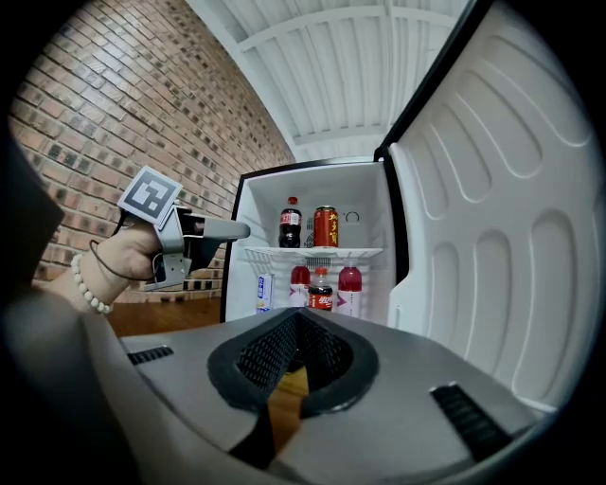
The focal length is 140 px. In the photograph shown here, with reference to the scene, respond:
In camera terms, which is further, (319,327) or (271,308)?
(271,308)

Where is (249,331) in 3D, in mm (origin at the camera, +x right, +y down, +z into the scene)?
(-32, 54, 73)

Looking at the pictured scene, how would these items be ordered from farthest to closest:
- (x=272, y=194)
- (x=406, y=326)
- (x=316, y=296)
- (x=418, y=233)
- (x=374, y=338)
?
1. (x=272, y=194)
2. (x=316, y=296)
3. (x=418, y=233)
4. (x=406, y=326)
5. (x=374, y=338)

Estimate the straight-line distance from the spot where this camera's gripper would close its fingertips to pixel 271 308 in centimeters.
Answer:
33.4

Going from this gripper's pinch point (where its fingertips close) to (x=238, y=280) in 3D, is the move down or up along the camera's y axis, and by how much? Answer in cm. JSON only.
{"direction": "down", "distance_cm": 5.5}

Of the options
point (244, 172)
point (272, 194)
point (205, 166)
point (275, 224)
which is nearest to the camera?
point (272, 194)

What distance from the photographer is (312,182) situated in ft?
1.240

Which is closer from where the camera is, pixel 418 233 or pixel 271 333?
pixel 271 333

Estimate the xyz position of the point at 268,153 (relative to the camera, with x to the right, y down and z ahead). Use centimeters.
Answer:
(-31.5, -77.9, 115.7)

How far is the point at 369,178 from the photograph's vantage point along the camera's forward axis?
13.01 inches

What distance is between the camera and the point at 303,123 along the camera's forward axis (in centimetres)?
154.7

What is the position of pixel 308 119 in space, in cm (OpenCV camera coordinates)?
(6.0, -152.0, 149.0)

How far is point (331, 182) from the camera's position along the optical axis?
1.213 ft

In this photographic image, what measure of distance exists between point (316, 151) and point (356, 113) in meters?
0.798

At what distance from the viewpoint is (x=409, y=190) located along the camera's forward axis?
0.181 meters

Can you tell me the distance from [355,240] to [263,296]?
13.23 inches

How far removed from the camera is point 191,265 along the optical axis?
203 mm

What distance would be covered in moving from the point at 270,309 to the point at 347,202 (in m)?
0.414

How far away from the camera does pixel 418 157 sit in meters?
0.164

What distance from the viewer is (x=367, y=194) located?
39.4cm

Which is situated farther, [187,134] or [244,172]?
[244,172]

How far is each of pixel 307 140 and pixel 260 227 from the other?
6.111 feet

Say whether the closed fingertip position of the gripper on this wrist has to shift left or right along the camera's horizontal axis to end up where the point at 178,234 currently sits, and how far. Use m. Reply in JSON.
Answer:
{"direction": "left", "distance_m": 0.146}

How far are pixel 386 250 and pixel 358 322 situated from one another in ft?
0.760

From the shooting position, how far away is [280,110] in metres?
1.272

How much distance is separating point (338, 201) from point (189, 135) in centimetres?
78.9

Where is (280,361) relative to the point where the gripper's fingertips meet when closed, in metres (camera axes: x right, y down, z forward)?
(-0.009, 0.031, -0.025)
